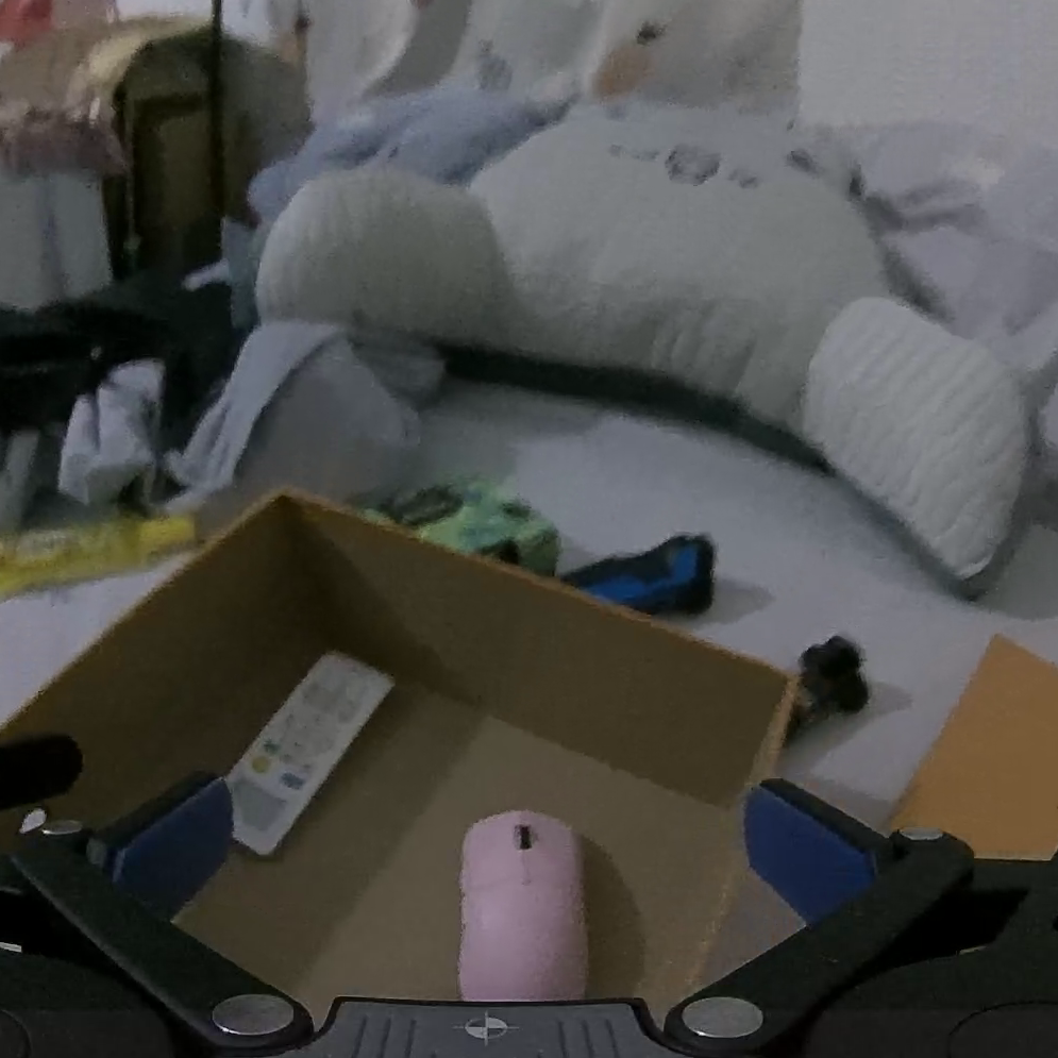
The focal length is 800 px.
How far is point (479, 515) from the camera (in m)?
0.54
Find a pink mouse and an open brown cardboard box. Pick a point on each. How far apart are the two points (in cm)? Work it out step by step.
Pink mouse: pixel (523, 906), depth: about 33.6 cm
Open brown cardboard box: pixel (561, 624), depth: about 38.6 cm
Difference across the image: about 12.5 cm
Depth difference = 38.6 - 33.6 = 5.0 cm
Total distance = sqrt(difference across the image^2 + depth difference^2) = sqrt(12.5^2 + 5.0^2) = 13.5 cm
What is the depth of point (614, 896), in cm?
37.4
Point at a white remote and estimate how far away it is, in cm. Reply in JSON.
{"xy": [312, 750], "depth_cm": 41.5}
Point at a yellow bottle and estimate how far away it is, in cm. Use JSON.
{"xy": [62, 551], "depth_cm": 53.0}
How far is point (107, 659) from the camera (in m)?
0.34
